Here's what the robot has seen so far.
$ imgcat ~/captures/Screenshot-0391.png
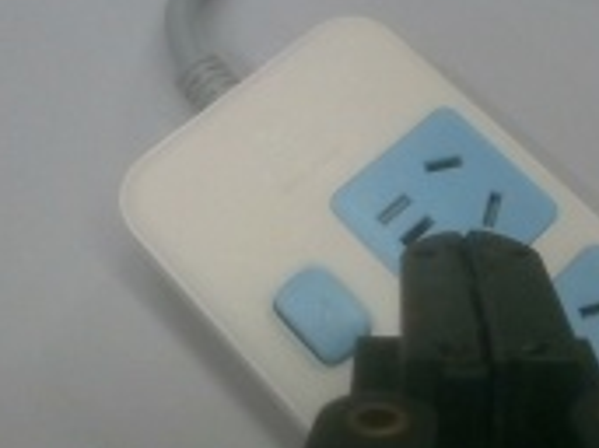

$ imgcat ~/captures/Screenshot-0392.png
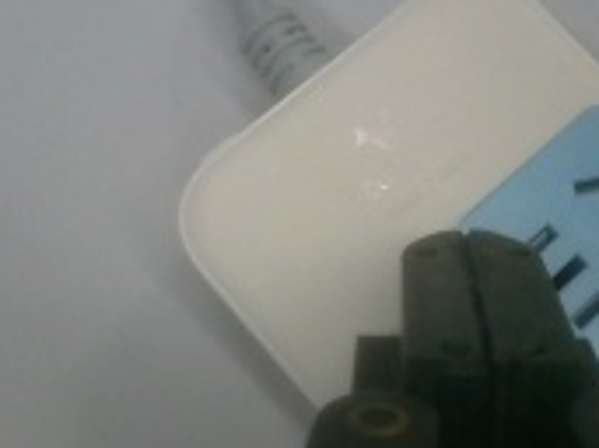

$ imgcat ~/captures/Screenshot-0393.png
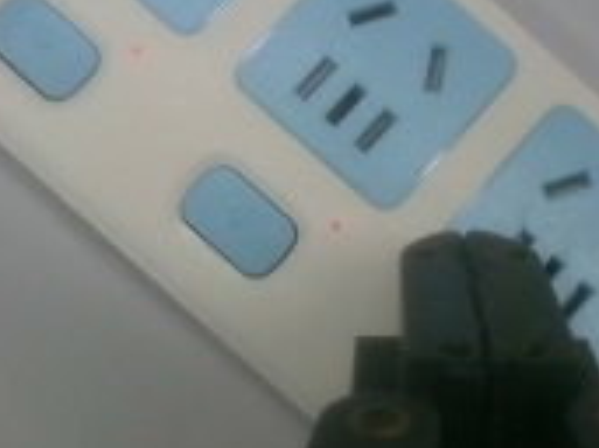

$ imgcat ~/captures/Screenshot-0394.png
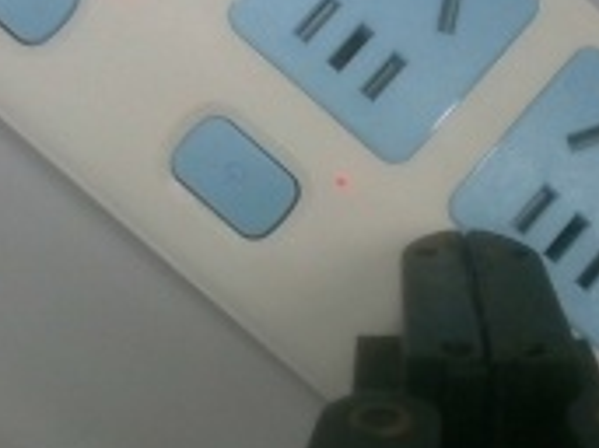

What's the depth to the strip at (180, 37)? Approximately 11.2 centimetres.
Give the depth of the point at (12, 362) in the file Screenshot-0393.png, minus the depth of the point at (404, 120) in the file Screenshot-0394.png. 4.0 centimetres.
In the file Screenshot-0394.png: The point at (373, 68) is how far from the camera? Approximately 11.0 centimetres.
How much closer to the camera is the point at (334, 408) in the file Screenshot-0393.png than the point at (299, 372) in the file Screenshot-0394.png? 3.6 centimetres.
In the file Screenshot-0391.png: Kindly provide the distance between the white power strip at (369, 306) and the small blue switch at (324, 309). Approximately 0.9 centimetres.
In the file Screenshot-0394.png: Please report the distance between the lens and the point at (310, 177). Approximately 11.0 centimetres.
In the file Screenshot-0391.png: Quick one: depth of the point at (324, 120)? Approximately 15.9 centimetres.
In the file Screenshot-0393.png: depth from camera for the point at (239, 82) Approximately 12.3 centimetres.
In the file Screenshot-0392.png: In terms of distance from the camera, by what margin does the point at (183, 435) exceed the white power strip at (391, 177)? Approximately 2.1 centimetres.
